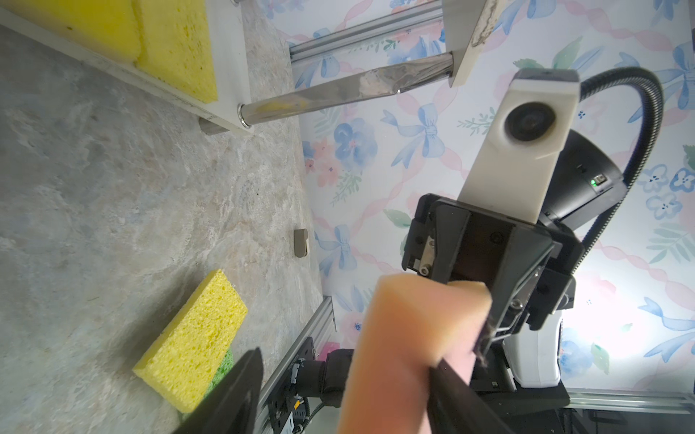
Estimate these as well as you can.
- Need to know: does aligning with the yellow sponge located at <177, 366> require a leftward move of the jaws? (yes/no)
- yes
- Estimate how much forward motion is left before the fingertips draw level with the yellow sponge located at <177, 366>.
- Approx. 0.094 m.
